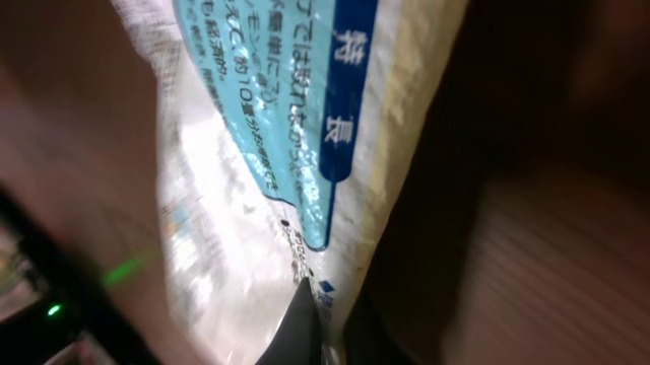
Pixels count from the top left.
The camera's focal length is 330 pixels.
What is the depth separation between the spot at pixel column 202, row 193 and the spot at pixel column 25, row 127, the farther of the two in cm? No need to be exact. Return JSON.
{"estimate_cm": 11}
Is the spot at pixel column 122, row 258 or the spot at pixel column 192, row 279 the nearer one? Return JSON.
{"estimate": "spot at pixel column 192, row 279"}
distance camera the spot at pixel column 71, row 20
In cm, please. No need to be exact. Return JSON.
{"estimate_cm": 19}
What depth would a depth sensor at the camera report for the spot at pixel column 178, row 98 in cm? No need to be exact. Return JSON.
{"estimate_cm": 16}
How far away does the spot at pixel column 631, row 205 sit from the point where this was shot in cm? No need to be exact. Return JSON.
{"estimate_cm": 8}
